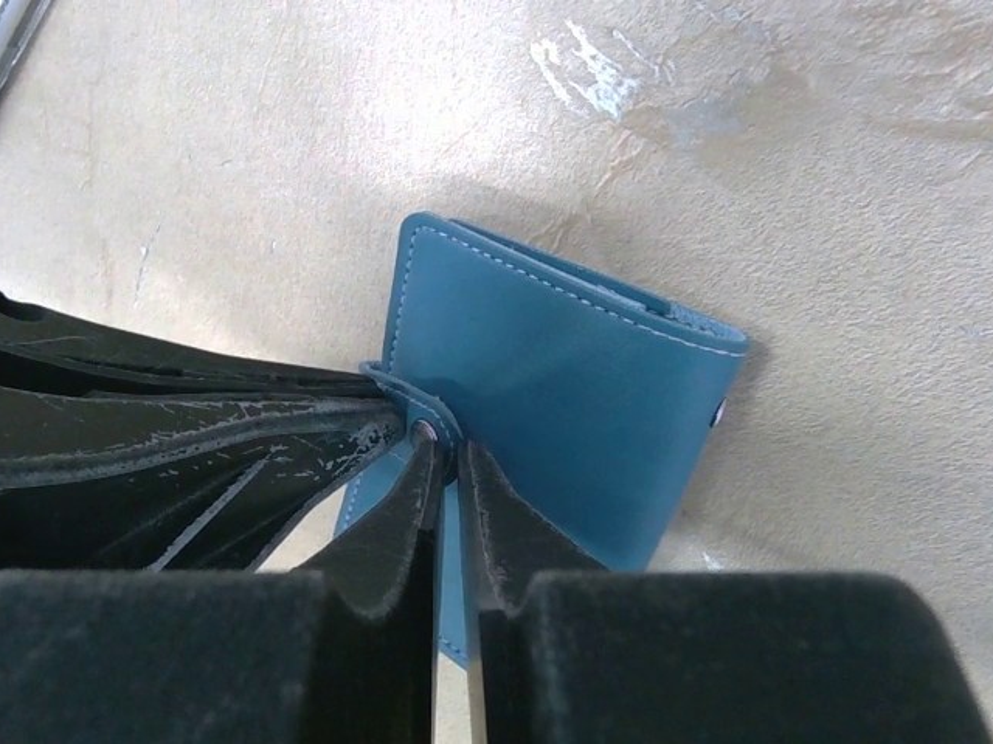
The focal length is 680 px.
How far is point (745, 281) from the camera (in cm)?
13.0
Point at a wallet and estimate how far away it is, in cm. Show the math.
Position in the image: (548, 363)
Endpoints: (385, 331), (697, 457)
Size in the image = √((697 − 385)² + (457 − 331)²) = 336 px
Physical size ≈ 7.5 cm
Distance = focal length × physical size / size in the image = 680 × 7.5 / 336 = 15.2 cm
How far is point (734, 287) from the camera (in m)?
0.13
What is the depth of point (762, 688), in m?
0.03
